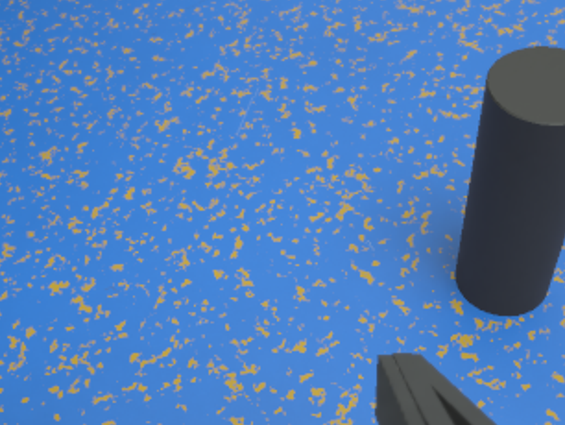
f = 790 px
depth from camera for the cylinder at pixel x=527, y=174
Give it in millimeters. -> 171 millimeters
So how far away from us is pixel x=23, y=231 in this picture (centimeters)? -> 24.4 centimeters
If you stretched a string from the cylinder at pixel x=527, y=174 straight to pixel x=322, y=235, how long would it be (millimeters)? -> 77 millimeters
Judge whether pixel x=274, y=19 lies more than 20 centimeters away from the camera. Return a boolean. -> true
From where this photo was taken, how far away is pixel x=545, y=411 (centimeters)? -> 19.4 centimeters
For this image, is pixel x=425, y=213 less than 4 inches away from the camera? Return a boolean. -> false
